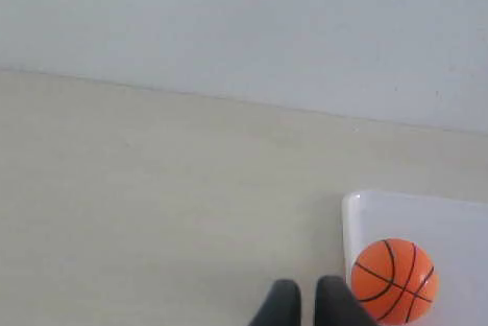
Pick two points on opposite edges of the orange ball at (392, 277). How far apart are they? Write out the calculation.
True size ≈ 5.9 cm
Opposite edges: (364, 249), (426, 311)
Size in the image = sqrt((426 - 364)^2 + (311 - 249)^2) = 88 px
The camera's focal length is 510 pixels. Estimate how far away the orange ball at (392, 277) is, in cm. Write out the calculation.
Distance from the camera = focal length * true size / size in the image = 510 * 5.9 / 88 = 34.2 cm
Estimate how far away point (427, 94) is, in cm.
66.7
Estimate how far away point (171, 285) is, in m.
0.386
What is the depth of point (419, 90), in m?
0.664
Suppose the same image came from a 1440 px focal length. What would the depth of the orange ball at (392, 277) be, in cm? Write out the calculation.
Distance from the camera = focal length * true size / size in the image = 1440 * 5.9 / 88 = 96.5 cm
